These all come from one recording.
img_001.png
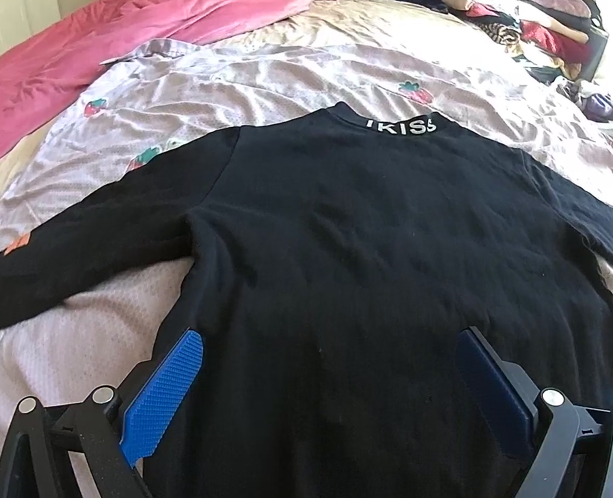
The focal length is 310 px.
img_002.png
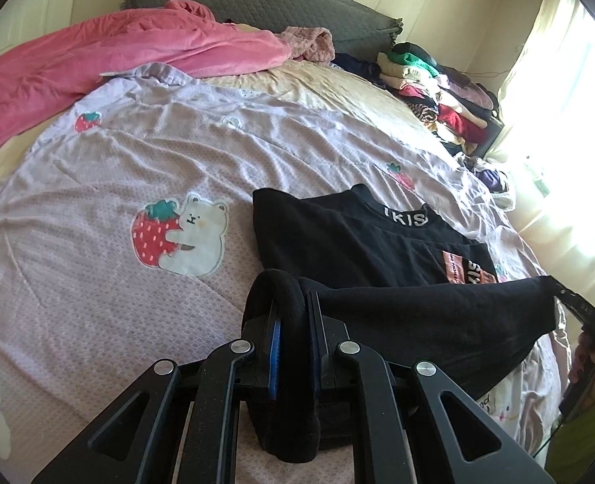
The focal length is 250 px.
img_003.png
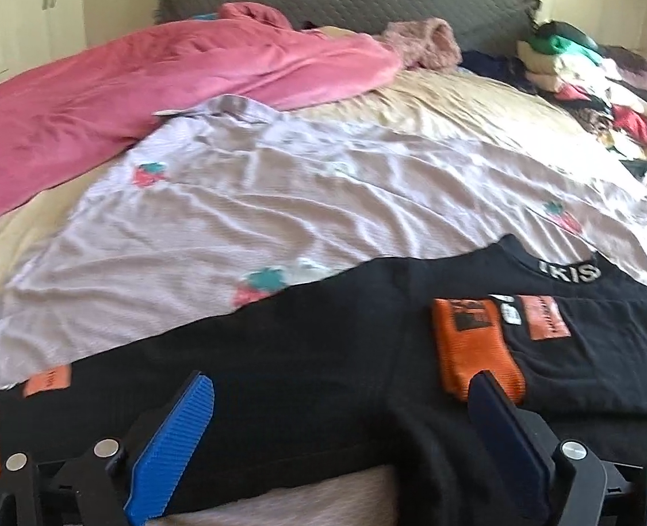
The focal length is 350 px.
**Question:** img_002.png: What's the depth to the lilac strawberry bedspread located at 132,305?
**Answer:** 0.151 m.

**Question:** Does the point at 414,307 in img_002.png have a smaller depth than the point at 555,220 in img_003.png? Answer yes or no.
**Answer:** Yes.

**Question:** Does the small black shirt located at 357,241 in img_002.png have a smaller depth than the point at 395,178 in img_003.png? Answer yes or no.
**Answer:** Yes.

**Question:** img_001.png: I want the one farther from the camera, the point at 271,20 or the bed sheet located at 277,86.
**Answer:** The point at 271,20.

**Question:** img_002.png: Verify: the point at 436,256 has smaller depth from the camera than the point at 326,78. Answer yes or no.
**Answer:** Yes.

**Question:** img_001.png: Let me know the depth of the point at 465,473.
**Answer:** 0.144 m.

